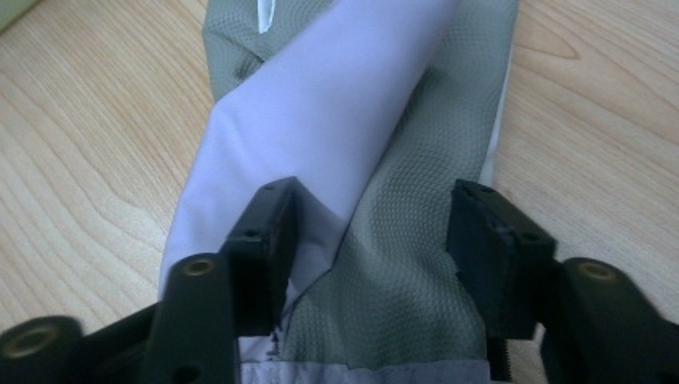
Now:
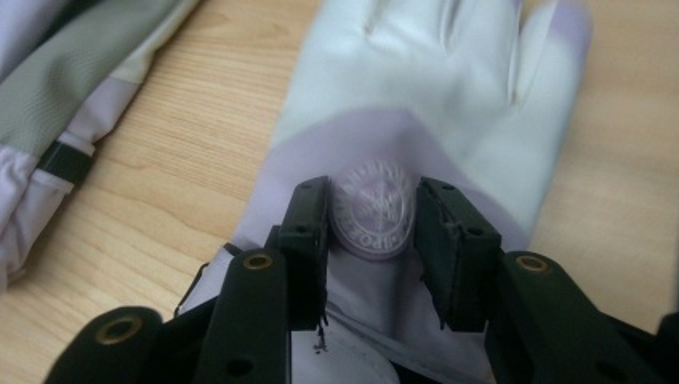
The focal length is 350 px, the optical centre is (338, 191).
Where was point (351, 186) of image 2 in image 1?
moved
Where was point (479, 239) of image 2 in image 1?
on the gripper
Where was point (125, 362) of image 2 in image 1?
on the gripper
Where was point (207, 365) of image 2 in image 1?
on the gripper
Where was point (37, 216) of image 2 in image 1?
out of view
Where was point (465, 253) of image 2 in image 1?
on the gripper
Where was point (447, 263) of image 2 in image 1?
on the gripper
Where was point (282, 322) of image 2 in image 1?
on the gripper
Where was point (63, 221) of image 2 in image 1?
out of view
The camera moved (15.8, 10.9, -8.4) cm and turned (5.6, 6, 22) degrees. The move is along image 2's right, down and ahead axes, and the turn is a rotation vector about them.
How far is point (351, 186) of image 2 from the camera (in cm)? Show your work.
In image 1: it moved, so can't triangulate
Depth ≈ 10.8 cm
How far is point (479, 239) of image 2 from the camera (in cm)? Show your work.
In image 1: it moves with the camera, so can't triangulate
Depth ≈ 7.2 cm
